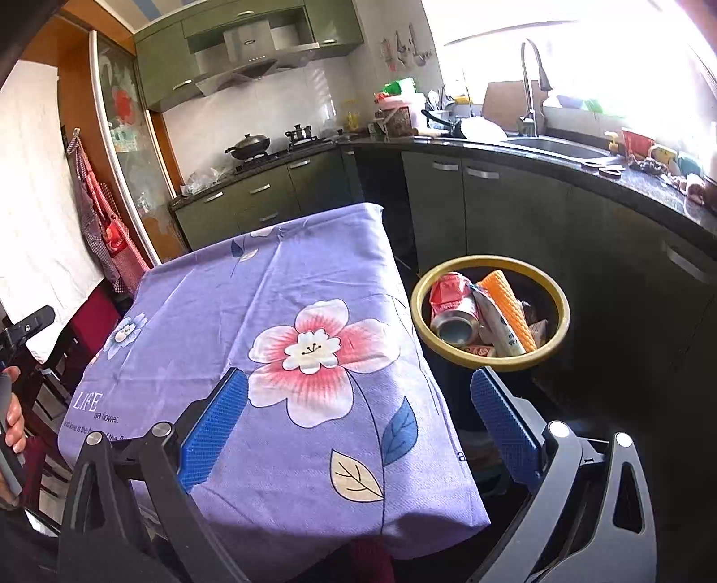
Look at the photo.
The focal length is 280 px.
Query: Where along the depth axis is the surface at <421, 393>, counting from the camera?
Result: 22.6 cm
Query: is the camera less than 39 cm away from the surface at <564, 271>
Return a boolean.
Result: false
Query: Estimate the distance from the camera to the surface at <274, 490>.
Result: 16.7 cm
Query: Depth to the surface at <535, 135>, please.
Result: 77.5 cm
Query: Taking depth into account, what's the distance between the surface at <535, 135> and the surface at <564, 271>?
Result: 64.2 cm
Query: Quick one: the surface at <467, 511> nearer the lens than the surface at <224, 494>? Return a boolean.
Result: true
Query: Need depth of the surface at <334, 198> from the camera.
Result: 194.2 cm
